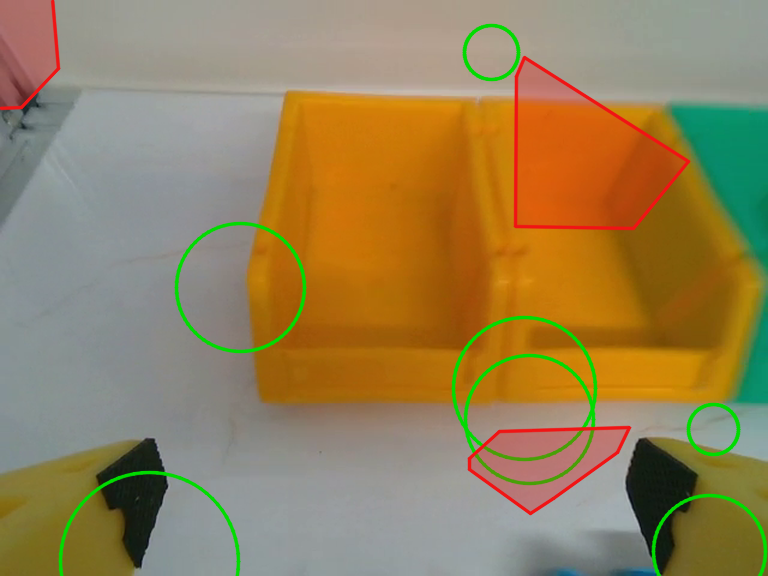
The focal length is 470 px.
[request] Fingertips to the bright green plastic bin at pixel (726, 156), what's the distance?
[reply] 34 centimeters
